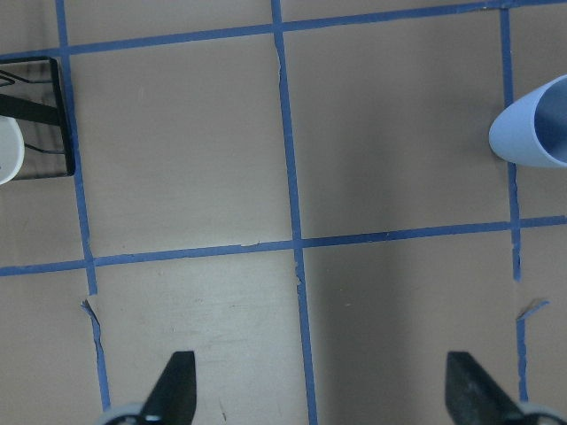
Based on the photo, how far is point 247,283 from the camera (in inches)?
18.47

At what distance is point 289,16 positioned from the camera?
448 mm

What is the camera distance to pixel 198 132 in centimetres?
46.0

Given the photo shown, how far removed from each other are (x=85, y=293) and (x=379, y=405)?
0.363 m

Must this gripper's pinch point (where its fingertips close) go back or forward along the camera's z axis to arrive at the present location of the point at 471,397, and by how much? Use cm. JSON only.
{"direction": "back", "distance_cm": 3.6}

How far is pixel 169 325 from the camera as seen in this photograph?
18.71 inches

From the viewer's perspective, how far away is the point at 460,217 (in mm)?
456

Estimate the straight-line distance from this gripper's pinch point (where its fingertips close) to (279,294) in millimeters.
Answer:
311

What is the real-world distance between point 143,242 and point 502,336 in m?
0.420

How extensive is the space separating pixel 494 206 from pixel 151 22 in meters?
0.430

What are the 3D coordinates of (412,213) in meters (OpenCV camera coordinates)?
(0.141, 0.000, 0.457)

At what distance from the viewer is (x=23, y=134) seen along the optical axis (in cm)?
45.9

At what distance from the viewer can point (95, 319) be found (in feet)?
1.568

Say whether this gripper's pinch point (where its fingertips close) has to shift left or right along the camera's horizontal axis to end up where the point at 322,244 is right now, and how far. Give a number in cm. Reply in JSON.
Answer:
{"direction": "right", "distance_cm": 2.8}

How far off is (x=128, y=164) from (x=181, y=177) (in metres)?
0.061

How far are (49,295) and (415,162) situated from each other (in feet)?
1.462

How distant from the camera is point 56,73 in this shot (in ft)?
1.490

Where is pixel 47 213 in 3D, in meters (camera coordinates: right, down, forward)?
(-0.274, 0.000, 0.472)

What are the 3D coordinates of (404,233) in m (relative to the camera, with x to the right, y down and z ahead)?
(0.132, 0.021, 0.459)

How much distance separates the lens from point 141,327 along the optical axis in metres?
0.477

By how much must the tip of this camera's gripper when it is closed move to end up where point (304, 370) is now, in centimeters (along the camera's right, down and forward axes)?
(0.9, 12.3, 31.3)

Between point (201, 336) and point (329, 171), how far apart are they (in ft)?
0.784
